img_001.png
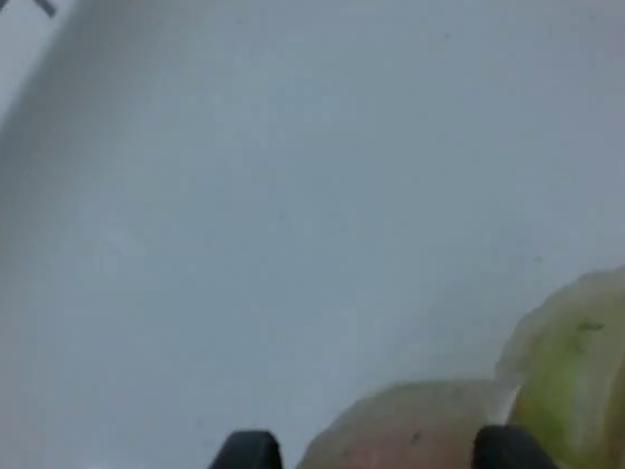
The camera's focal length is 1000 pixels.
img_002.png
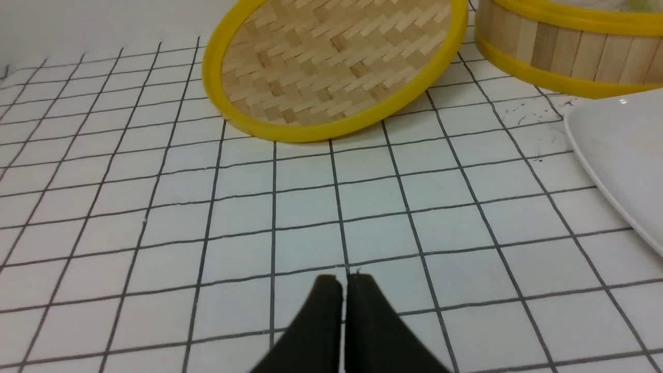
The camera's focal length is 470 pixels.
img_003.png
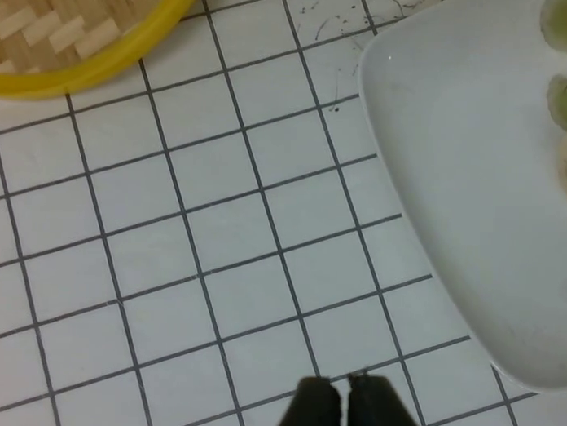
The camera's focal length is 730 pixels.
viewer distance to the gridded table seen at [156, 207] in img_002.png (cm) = 35.2
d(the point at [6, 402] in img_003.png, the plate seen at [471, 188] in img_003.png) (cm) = 28.3
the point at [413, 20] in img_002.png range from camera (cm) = 44.2
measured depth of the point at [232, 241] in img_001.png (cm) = 20.7
